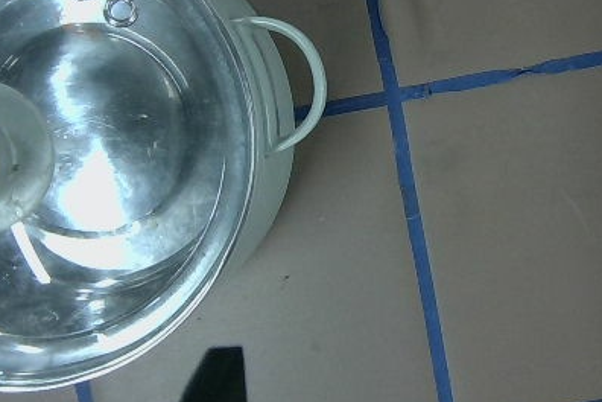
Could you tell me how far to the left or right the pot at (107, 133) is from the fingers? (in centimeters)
Roughly 18.9 cm left for the pot at (107, 133).
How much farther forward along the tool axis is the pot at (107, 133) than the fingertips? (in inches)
Around 10.4 in to go.
